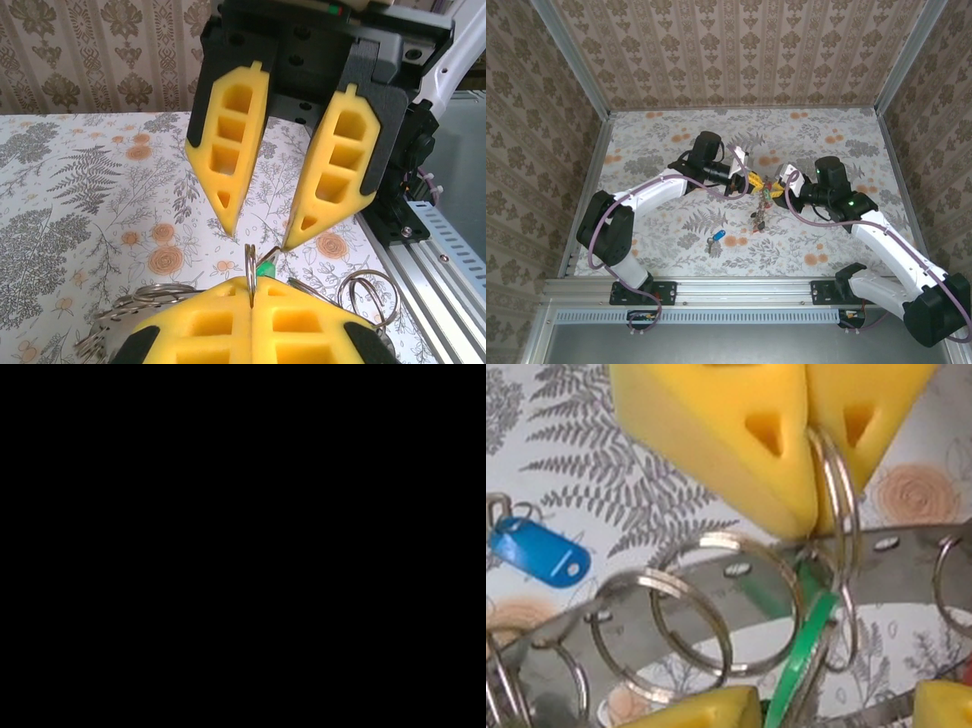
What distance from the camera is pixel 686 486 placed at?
351 mm

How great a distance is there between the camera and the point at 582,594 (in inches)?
12.96

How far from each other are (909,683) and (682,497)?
0.14 meters

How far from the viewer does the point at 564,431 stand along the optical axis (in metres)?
0.37

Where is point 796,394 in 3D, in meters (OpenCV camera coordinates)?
(0.009, -0.020, 0.091)

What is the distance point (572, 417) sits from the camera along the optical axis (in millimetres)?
374

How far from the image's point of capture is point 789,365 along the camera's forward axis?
90 millimetres

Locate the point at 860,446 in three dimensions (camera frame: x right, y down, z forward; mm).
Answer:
(18, -14, 96)

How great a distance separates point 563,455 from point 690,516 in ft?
0.24

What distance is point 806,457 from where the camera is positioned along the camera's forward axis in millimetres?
93

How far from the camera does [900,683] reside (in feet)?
0.99

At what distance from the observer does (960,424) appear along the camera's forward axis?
36.1 cm

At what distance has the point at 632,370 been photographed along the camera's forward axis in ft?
0.30

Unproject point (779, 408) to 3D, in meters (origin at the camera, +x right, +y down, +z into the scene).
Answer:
(0.006, -0.018, 0.090)
